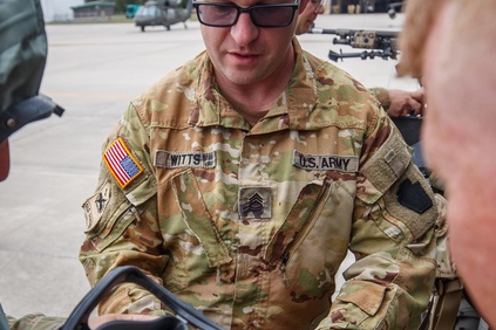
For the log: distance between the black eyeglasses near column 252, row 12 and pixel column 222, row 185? 22 centimeters
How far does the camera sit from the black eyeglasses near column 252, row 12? 97 centimeters
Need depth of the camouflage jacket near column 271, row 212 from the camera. 104 centimeters
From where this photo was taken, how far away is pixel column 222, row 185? 104 centimeters
